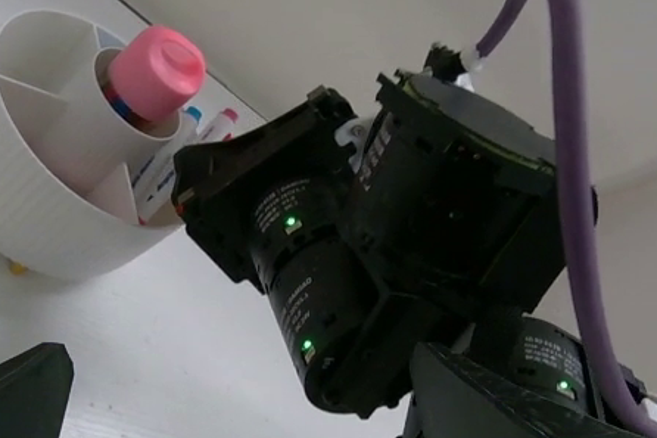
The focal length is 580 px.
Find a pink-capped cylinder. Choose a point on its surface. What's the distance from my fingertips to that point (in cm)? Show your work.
Where the fingertips would meet: at (239, 354), depth ≈ 14.9 cm
Pink-capped cylinder: at (158, 73), depth ≈ 29.5 cm
Ahead = object depth − fingertip depth = 29.5 − 14.9 = 14.6 cm
Right of the fingertips ≈ -4.7 cm
Down from the fingertips ≈ -12.8 cm
Total distance = √(ahead² + right² + down²) = √(14.6² + (-4.7)² + (-12.8)²) = 20.0 cm
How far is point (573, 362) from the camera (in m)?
0.22
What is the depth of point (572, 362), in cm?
21.9
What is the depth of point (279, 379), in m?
0.51
